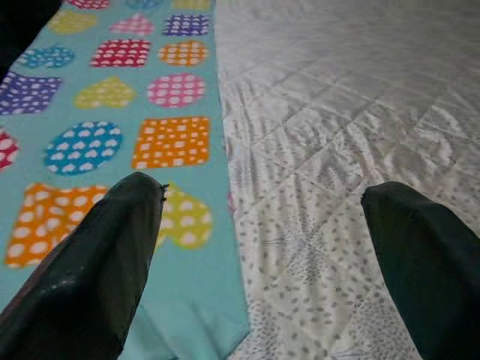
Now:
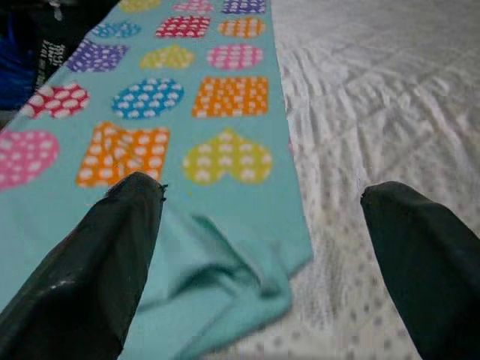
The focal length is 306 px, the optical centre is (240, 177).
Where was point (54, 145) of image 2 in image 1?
out of view
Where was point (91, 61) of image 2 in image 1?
[18, 100]
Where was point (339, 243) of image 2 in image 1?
[274, 310]
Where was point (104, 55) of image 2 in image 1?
[34, 91]
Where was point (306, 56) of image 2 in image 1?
[248, 89]
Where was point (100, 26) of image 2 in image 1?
[27, 53]
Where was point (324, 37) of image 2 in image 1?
[266, 64]
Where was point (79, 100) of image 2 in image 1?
[6, 152]
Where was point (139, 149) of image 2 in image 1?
[75, 214]
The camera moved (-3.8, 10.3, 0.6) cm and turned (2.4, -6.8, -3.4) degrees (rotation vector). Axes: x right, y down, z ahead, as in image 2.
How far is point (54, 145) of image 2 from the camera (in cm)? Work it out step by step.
In image 1: out of view, so can't triangulate
Depth by eye ≈ 48.3 cm
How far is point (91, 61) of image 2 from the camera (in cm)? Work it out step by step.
In image 1: (18, 100)
Lens distortion: small
Without the rotation = (18, 100) rotated by (-2.4, 6.8, 3.4) degrees = (75, 108)
Parallax in y = 108 − 61 = 47 px
Pixels from centre = 108 − 177 = -69 px
Depth = (focal length × move down − pixels from centre × move ahead) / parallax = (306 × 10.3 − (-69) × 0.6) / 47 = (3151.8 − (-41.4)) / 47 = 3193.2 / 47 = 67.9 cm
